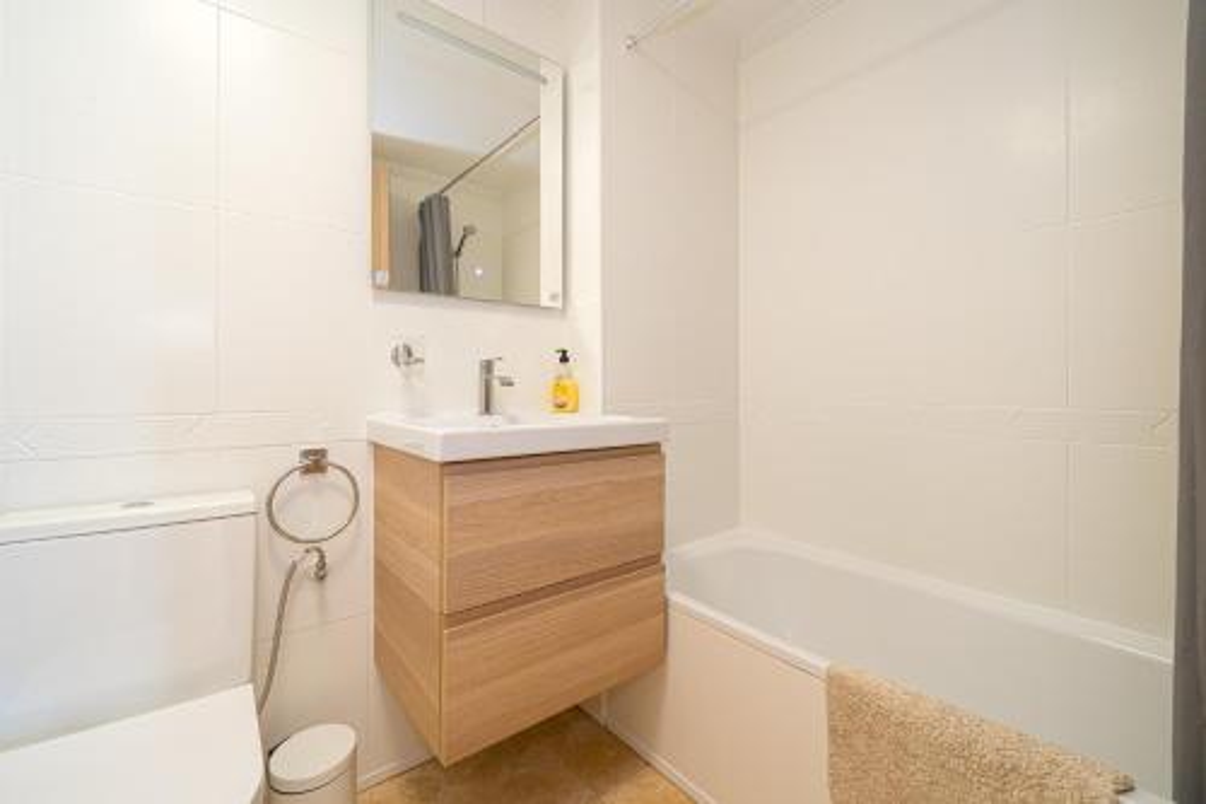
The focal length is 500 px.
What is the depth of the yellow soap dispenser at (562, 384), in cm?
154.0
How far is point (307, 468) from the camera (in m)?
1.16
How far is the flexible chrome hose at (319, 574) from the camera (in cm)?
111.6
